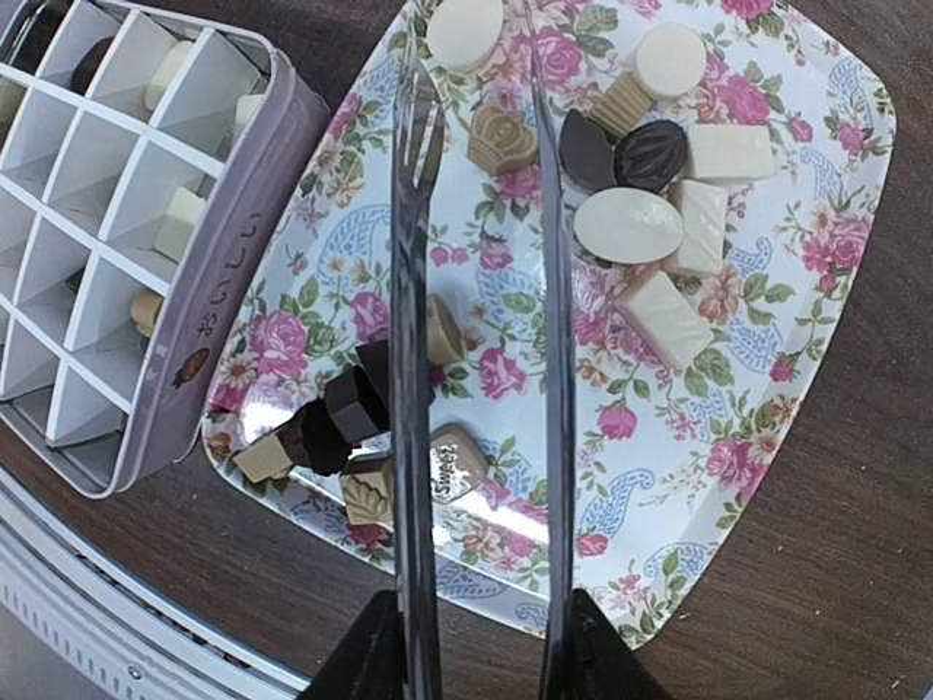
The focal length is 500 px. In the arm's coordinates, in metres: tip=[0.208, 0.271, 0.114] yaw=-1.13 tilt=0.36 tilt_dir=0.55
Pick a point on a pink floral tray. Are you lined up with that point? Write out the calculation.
Pink floral tray: pixel (678, 448)
Spot straight below the gripper: (489, 475)
Error right in the image ≈ 0.076 m
Error up in the image ≈ 0.007 m
Image right, in the arm's axes = (cos(yaw), sin(yaw)) = (cos(-1.13), sin(-1.13)) = (0.427, -0.904)
Image up, in the arm's axes = (-sin(yaw), cos(yaw)) = (0.904, 0.427)
Move = error right * image right + error up * image up = 0.076 * (0.427, -0.904) + 0.007 * (0.904, 0.427) = (0.039, -0.066) m
New position = tip + move = (0.208, 0.271) + (0.039, -0.066) = (0.247, 0.205) m
Distance to move = sqrt(0.039^2 + (-0.066)^2) = 0.077 m
Lined up (within 0.02 m)? 0.077 >= 0.02, so no
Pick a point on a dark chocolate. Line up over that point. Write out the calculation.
Dark chocolate: pixel (652, 152)
Spot straight below the gripper: (489, 475)
Error right in the image ≈ 0.061 m
Error up in the image ≈ 0.119 m
Image right, in the arm's axes = (cos(yaw), sin(yaw)) = (cos(-1.13), sin(-1.13)) = (0.427, -0.904)
Image up, in the arm's axes = (-sin(yaw), cos(yaw)) = (0.904, 0.427)
Move = error right * image right + error up * image up = 0.061 * (0.427, -0.904) + 0.119 * (0.904, 0.427) = (0.134, -0.004) m
New position = tip + move = (0.208, 0.271) + (0.134, -0.004) = (0.342, 0.267) m
Distance to move = sqrt(0.134^2 + (-0.004)^2) = 0.134 m
Lined up to begin with (within 0.02 m)? 0.134 >= 0.02, so no
